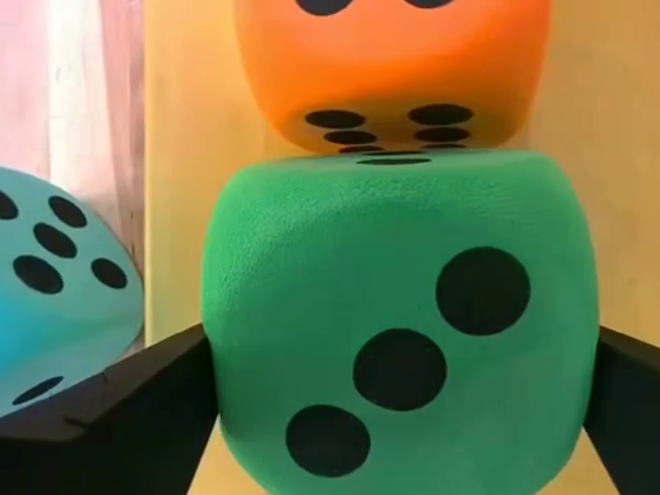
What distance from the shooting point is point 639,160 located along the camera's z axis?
0.162 meters

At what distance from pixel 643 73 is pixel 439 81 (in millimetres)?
116

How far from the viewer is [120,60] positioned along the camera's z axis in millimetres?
219

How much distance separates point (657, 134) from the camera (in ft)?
0.527

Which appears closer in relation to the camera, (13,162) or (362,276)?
(362,276)

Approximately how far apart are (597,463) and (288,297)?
0.497 ft

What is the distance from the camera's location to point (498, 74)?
0.100m

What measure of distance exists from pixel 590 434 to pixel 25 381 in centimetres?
16.8

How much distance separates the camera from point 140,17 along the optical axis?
21.8 centimetres

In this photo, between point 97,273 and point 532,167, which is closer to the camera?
point 532,167

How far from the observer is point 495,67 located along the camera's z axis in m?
0.099

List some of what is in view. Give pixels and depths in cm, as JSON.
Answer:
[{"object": "green die", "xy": [400, 312], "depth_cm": 8.1}]

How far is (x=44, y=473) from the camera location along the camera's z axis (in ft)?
0.170

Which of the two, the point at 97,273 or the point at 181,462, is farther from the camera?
the point at 97,273

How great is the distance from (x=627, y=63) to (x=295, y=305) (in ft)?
0.538

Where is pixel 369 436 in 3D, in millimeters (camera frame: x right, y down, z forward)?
(8, 36, 86)

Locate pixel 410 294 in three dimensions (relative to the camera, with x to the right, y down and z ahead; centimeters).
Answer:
(1.4, 0.8, 8.0)

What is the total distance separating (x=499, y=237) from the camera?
0.077 m
